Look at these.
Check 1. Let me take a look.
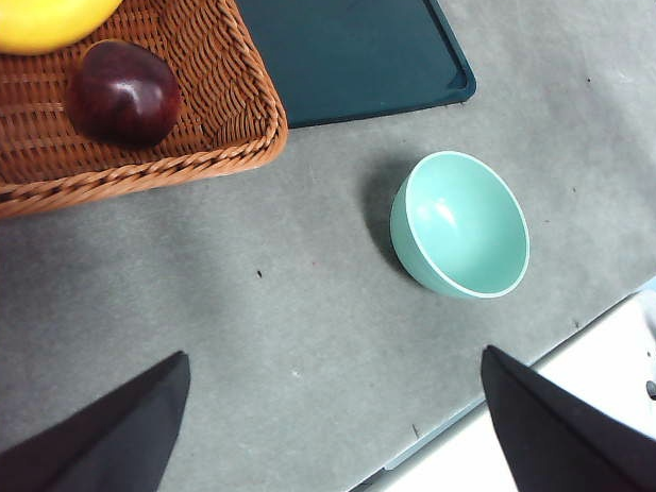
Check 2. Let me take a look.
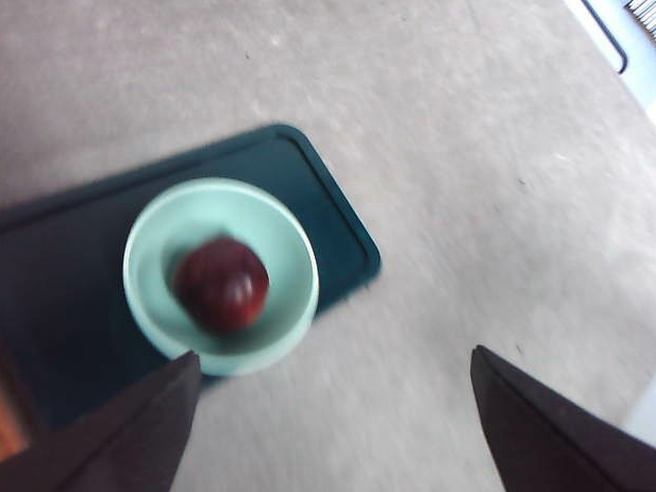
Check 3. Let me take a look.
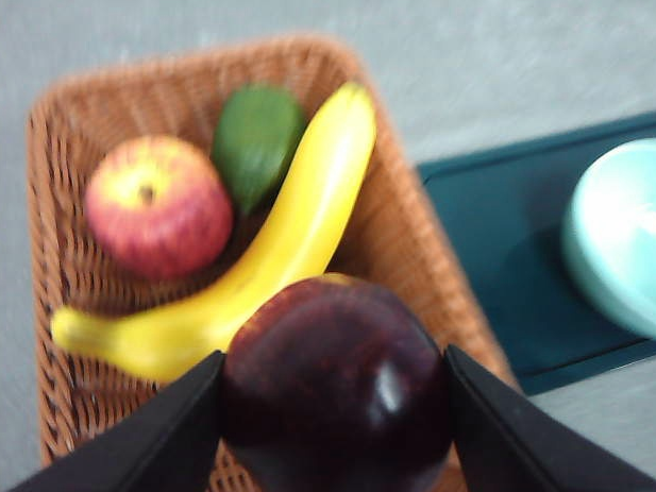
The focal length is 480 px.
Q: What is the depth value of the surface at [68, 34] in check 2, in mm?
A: 389 millimetres
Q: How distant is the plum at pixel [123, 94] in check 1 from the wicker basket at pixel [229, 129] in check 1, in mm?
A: 78 millimetres
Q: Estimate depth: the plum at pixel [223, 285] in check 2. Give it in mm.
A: 301 millimetres
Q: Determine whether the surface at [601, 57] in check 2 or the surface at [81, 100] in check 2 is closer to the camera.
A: the surface at [81, 100] in check 2
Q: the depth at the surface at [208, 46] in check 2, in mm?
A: 442 millimetres
